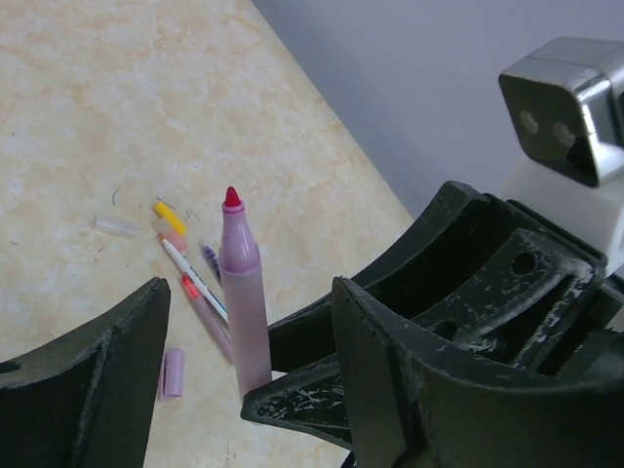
How far is the lilac pen cap at pixel <175, 356> from where the picture was taken? In centimeters, please.
38.5cm.

Need to know the nearer one: the pink pen at pixel <241, 268> or the white pen at pixel <183, 265>.
The pink pen.

Before I do anything, I need to know how wide the pink pen at pixel <241, 268> is. In centimeters, please.
1.3cm.

